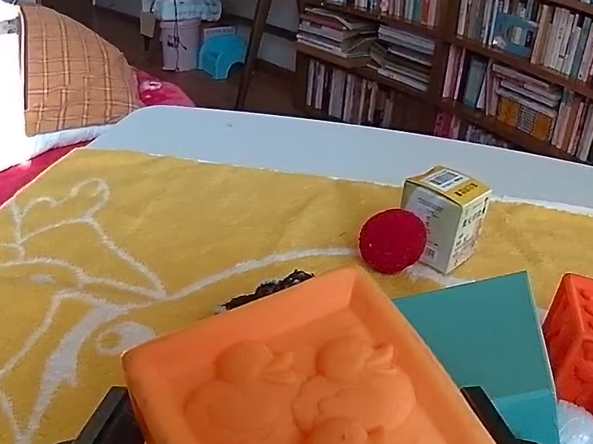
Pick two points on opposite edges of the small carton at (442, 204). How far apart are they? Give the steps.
True span ≈ 6.5 cm
Edges: (424, 262), (454, 170)
Span in pixels = sqrt((454 - 424)^2 + (262 - 170)^2) = 97 px
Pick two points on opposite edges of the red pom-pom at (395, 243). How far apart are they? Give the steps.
True span ≈ 4.0 cm
Edges: (369, 217), (415, 263)
Span in pixels = sqrt((415 - 369)^2 + (263 - 217)^2) = 65 px
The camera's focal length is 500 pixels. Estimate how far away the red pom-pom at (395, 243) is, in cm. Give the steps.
Distance from the camera = focal length * true span / span in pixels = 500 * 4.0 / 65 = 30.8 cm
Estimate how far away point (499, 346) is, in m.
0.182
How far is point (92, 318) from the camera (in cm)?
26.0
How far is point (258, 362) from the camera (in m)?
0.089
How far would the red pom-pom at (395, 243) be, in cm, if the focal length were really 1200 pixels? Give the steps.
Distance from the camera = focal length * true span / span in pixels = 1200 * 4.0 / 65 = 73.8 cm
